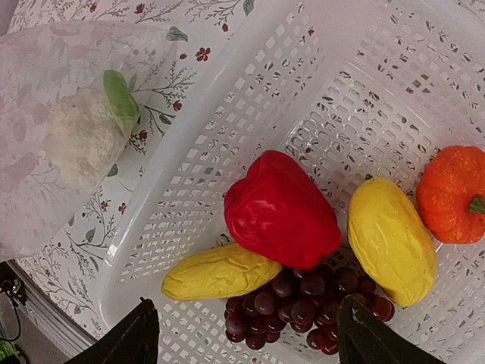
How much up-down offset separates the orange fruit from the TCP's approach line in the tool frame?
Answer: Up 0.7 inches
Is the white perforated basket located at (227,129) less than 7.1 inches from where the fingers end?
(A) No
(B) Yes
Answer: (B)
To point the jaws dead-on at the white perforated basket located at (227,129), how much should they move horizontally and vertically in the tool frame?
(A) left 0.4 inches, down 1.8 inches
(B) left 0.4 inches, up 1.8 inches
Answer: (B)
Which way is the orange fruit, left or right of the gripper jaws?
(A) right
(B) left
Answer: (A)
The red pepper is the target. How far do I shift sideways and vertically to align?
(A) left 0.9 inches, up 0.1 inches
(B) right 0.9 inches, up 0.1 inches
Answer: (B)
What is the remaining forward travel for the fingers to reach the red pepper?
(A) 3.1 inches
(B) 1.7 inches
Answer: (A)
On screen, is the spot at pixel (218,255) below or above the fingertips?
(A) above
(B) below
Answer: (A)
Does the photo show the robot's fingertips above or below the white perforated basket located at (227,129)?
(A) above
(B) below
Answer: (B)
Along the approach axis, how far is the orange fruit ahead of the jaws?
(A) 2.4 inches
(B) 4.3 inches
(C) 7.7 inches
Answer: (A)
